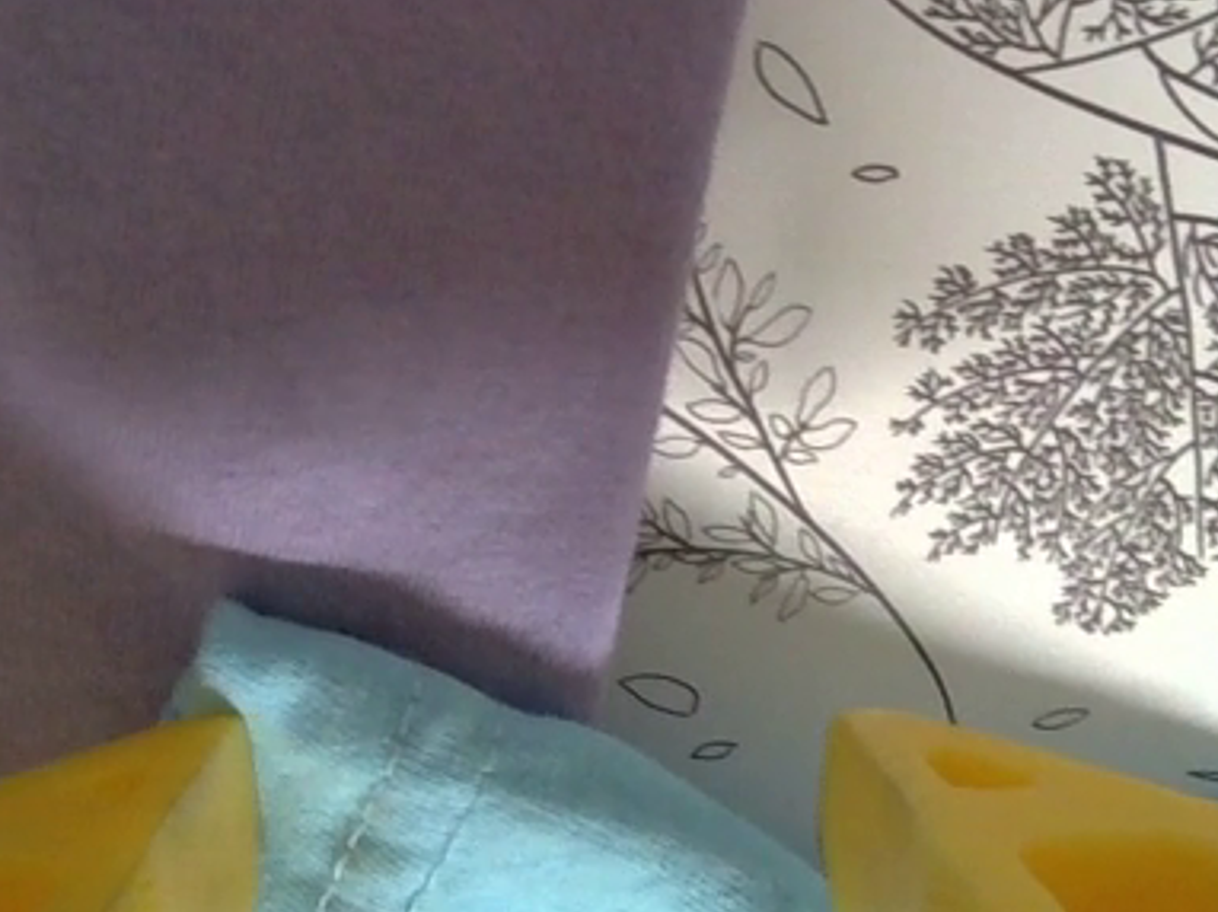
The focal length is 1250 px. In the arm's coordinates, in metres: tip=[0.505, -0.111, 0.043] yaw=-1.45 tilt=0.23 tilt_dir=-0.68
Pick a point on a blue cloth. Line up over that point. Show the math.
Blue cloth: at (495, 894)
Going straight down, the gripper lands at: (541, 768)
Gap right in the image ≈ -0.004 m
Gap up in the image ≈ -0.009 m
Image right, in the arm's axes = (cos(yaw), sin(yaw)) = (cos(-1.45), sin(-1.45)) = (0.121, -0.993)
Image up, in the arm's axes = (-sin(yaw), cos(yaw)) = (0.993, 0.121)
Move = gap right * image right + gap up * image up = -0.004 * (0.121, -0.993) + (-0.009) * (0.993, 0.121) = (-0.009, 0.003) m
New position = tip + move = (0.505, -0.111) + (-0.009, 0.003) = (0.496, -0.108) m
Distance to move = sqrt((-0.009)^2 + 0.003^2) = 0.009 m
Already lined up (within 0.02 m)? 0.009 < 0.02, so yes
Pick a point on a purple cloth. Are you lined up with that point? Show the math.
Purple cloth: at (113, 11)
Going straight down, the gripper lands at: (541, 768)
Gap right in the image ≈ -0.025 m
Gap up in the image ≈ 0.056 m
Image right, in the arm's axes = (cos(yaw), sin(yaw)) = (cos(-1.45), sin(-1.45)) = (0.121, -0.993)
Image up, in the arm's axes = (-sin(yaw), cos(yaw)) = (0.993, 0.121)
Move = gap right * image right + gap up * image up = -0.025 * (0.121, -0.993) + 0.056 * (0.993, 0.121) = (0.053, 0.032) m
New position = tip + move = (0.505, -0.111) + (0.053, 0.032) = (0.558, -0.079) m
Distance to move = sqrt(0.053^2 + 0.032^2) = 0.062 m
Lined up (within 0.02 m)? 0.062 >= 0.02, so no
